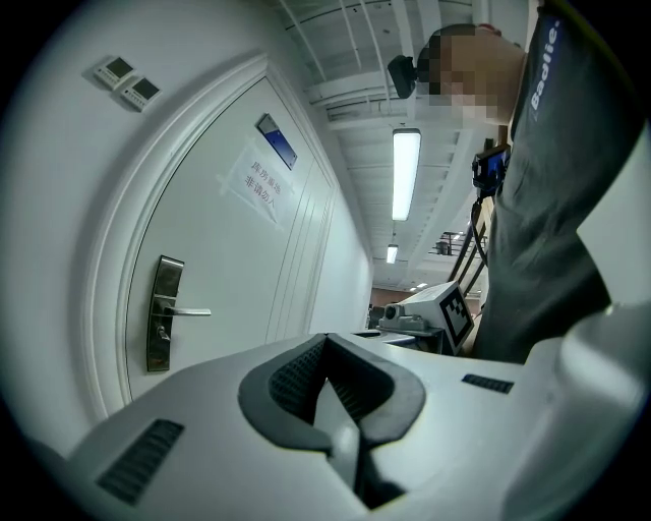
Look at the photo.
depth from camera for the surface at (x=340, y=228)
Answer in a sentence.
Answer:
The photo places the surface at (x=340, y=228) at a depth of 1.55 meters.
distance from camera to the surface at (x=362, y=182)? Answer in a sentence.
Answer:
The photo places the surface at (x=362, y=182) at a depth of 1.80 meters.
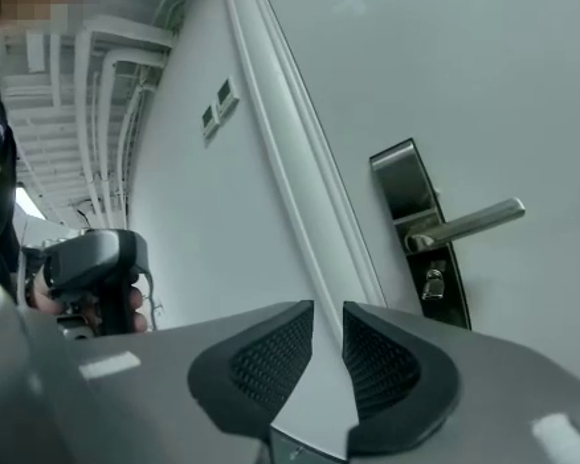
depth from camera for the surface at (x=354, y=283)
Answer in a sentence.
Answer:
The photo places the surface at (x=354, y=283) at a depth of 0.34 meters.
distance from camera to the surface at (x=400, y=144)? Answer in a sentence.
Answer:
The photo places the surface at (x=400, y=144) at a depth of 0.23 meters.
